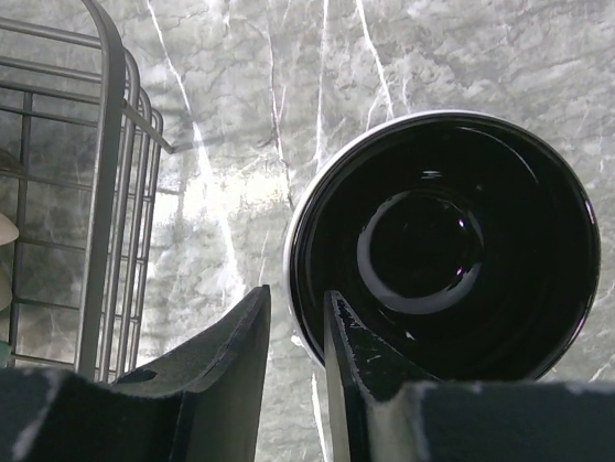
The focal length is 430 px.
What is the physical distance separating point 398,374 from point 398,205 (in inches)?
4.67

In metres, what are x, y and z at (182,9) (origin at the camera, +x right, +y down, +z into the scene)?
(-0.062, -0.110, 0.217)

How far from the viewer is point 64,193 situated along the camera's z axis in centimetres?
22.9

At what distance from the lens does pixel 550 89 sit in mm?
215

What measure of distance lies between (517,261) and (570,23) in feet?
0.421

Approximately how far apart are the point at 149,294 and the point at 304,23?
0.162 metres

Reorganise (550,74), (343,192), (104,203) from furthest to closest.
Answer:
1. (550,74)
2. (343,192)
3. (104,203)

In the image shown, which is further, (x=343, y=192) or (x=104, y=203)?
(x=343, y=192)

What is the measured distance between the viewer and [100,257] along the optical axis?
0.389ft

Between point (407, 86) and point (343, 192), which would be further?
point (407, 86)

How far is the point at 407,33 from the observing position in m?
0.215

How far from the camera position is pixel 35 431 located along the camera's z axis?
34 millimetres

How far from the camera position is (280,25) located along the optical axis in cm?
21.6

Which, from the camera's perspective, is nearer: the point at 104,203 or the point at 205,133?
the point at 104,203

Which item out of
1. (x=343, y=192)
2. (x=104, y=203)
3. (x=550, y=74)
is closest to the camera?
(x=104, y=203)

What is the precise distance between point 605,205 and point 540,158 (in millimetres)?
104

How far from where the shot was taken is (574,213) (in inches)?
6.01

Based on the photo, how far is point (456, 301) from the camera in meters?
0.187

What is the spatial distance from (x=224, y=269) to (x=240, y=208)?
0.034 metres

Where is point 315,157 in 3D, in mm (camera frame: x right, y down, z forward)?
(4, -38, 223)

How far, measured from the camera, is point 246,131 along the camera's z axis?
0.223 m

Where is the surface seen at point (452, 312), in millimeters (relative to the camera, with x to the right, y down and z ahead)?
(64, 36, 187)

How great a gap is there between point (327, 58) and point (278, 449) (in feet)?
0.702
